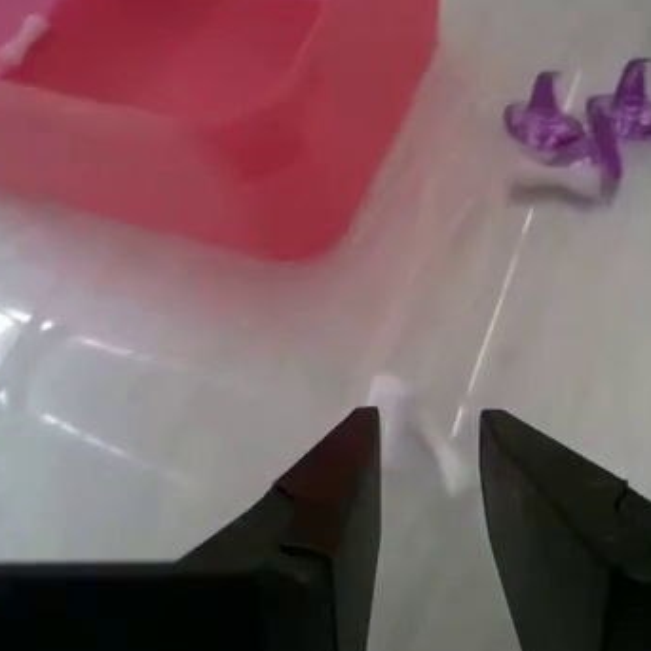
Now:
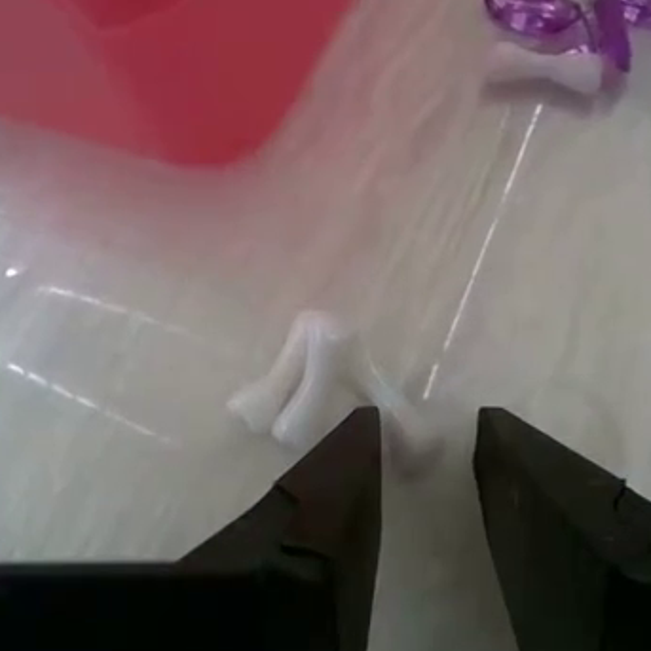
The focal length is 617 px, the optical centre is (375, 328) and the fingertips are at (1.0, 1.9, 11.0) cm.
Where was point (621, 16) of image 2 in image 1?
[614, 132]
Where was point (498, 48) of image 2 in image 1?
[517, 161]
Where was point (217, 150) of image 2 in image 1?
[301, 250]
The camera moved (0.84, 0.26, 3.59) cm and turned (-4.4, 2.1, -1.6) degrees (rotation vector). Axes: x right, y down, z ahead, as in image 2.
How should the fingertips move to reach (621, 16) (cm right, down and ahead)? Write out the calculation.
Same point in image 1: (614, 132)
Lens distortion: small
Without the rotation = (614, 132) rotated by (4.4, -2.1, 1.6) degrees = (601, 88)
Disparity in y = 88 − 16 = 72 px
Pixels from centre = 88 − 328 = -240 px
Depth = (focal length × move down − pixels from centre × move ahead) ÷ disparity = (617 × 0.26 − (-240) × 3.59) ÷ 72 = (160.42 − (-861.6)) ÷ 72 = 1022.02 ÷ 72 = 14.2 cm
Right of the camera = (x − centre x) × depth ÷ focal length = (621 − 375) × 14.2 ÷ 617 = 5.7 cm
Down from the camera = (y − centre y) × depth ÷ focal length = (16 − 328) × 14.2 ÷ 617 = -7.2 cm
From the fingertips = (right, down, depth) − fingertips = (5.7, -7.2, 14.2) − (1.0, 1.9, 11.0) = (4.7, -9.1, 3.2) cm
If I closed now, would that point be between the fingertips? no
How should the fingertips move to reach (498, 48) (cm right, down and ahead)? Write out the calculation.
Same point in image 1: (517, 161)
Lens distortion: small
Without the rotation = (517, 161) rotated by (4.4, -2.1, 1.6) degrees = (502, 114)
Disparity in y = 114 − 48 = 66 px
Pixels from centre = 114 − 328 = -214 px
Depth = (focal length × move down − pixels from centre × move ahead) ÷ disparity = (617 × 0.26 − (-214) × 3.59) ÷ 66 = (160.42 − (-768.26)) ÷ 66 = 928.68 ÷ 66 = 14.1 cm
Right of the camera = (x − centre x) × depth ÷ focal length = (498 − 375) × 14.1 ÷ 617 = 2.8 cm
Down from the camera = (y − centre y) × depth ÷ focal length = (48 − 328) × 14.1 ÷ 617 = -6.4 cm
From the fingertips = (right, down, depth) − fingertips = (2.8, -6.4, 14.1) − (1.0, 1.9, 11.0) = (1.8, -8.3, 3.1) cm
If I closed now, would that point be between the fingertips? no
